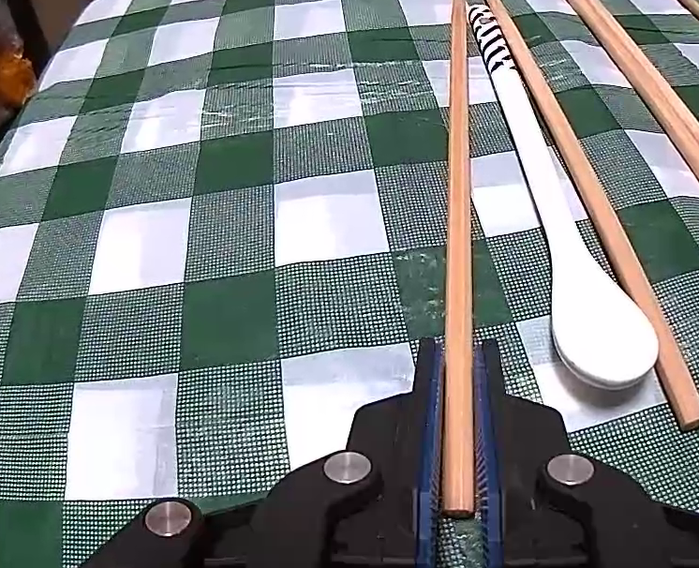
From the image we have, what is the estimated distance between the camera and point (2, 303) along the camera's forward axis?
156 millimetres

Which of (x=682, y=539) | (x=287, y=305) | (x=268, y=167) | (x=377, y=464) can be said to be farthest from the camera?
(x=268, y=167)

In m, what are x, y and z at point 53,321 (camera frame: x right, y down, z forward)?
(-0.086, 0.013, 0.151)

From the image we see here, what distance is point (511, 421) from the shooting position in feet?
0.31

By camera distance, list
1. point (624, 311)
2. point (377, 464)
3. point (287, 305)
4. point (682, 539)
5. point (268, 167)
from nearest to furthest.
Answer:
point (682, 539) → point (377, 464) → point (624, 311) → point (287, 305) → point (268, 167)

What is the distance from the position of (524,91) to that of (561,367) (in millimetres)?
106

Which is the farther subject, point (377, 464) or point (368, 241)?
point (368, 241)

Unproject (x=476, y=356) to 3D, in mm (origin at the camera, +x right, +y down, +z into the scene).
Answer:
(27, 16, 120)

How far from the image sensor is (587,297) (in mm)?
127

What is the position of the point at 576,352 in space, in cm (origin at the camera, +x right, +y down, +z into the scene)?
(4.8, 1.6, 11.6)

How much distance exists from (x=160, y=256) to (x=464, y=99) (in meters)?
0.11

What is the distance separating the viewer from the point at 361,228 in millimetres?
160

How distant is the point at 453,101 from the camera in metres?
0.19

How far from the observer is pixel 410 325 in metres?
0.14

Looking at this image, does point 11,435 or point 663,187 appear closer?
point 11,435

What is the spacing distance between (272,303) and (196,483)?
50 mm

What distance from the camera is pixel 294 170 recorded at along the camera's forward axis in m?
0.18

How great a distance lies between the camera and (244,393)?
134mm

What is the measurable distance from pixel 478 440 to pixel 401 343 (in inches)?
1.49

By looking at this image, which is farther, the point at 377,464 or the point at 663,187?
the point at 663,187

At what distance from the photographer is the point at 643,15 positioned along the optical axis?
0.731 feet

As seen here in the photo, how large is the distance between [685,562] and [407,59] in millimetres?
196

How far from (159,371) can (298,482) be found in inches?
2.85
